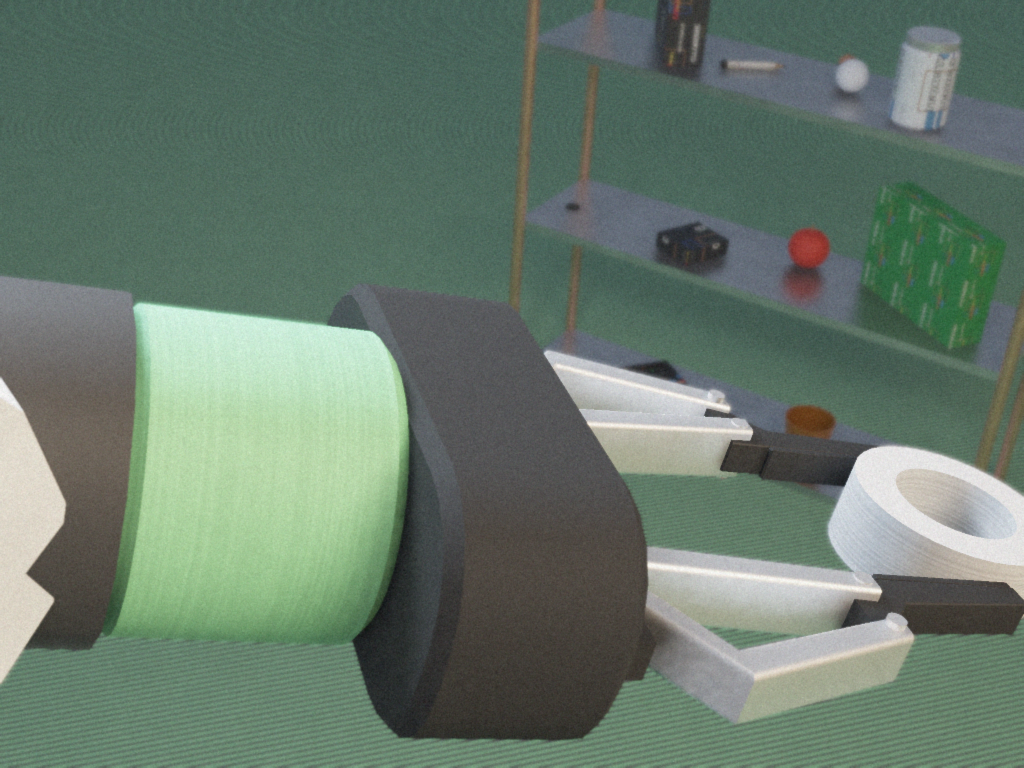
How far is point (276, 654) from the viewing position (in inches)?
73.26

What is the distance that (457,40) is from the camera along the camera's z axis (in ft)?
13.06

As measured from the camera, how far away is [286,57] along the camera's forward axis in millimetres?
3784

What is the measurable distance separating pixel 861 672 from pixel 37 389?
175mm

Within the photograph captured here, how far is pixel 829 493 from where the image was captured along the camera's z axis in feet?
7.26

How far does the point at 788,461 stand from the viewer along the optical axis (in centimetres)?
37.9

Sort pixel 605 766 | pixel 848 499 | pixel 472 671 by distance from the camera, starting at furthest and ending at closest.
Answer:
1. pixel 605 766
2. pixel 848 499
3. pixel 472 671

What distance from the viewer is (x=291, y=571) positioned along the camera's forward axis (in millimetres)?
276

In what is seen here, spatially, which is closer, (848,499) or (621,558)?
(621,558)

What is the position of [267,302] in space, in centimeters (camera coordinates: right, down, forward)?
(-45.1, -15.0, 265.4)

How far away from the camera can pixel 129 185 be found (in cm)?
305.2

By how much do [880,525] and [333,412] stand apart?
0.15 m

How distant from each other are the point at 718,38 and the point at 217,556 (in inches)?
80.61

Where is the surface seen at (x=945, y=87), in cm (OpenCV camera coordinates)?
(56.8, -38.9, 188.6)

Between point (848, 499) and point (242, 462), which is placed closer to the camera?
point (242, 462)

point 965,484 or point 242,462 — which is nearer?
point 242,462

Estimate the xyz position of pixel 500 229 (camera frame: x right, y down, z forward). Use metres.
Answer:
(-0.024, -0.319, 2.974)

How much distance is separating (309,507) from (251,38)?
3806 mm

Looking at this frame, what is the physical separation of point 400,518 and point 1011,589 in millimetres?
155

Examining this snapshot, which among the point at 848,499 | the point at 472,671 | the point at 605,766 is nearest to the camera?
the point at 472,671

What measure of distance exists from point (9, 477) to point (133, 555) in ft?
0.10

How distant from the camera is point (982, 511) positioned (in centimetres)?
37.8

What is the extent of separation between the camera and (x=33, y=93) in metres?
3.46
